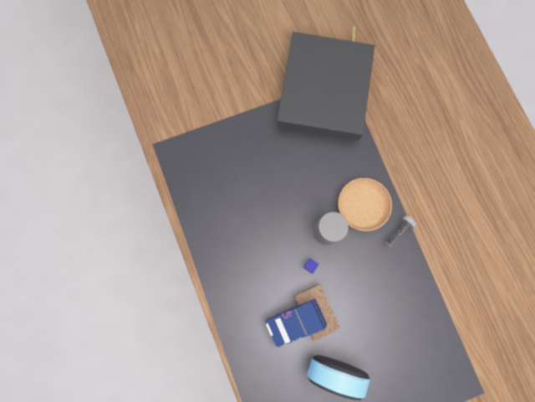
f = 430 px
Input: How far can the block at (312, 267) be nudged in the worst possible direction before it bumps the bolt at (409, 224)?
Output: approx. 11 centimetres
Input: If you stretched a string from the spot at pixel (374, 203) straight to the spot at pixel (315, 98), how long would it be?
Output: approx. 20 centimetres
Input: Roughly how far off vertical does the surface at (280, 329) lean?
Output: approx. 64 degrees
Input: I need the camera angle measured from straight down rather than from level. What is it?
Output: approx. 10 degrees
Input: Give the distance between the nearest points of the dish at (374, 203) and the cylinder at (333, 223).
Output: approx. 1 centimetre
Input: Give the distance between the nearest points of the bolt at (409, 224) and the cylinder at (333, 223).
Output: approx. 7 centimetres
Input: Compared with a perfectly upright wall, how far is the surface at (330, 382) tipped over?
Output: approx. 67 degrees
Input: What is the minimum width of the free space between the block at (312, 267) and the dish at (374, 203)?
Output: approx. 8 centimetres
